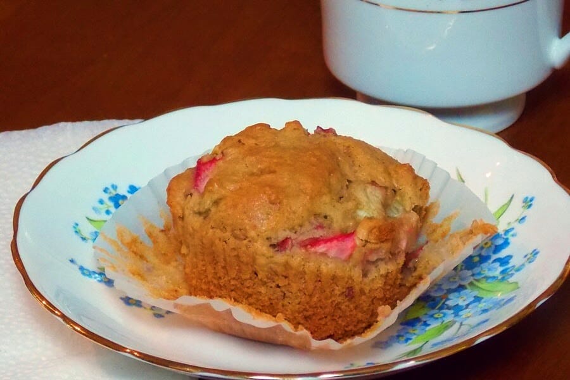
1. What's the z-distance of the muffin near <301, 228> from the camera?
approx. 290 millimetres
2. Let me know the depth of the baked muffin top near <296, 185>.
approx. 295 millimetres
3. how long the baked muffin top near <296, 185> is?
approx. 71 millimetres
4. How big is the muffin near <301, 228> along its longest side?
approx. 74 millimetres
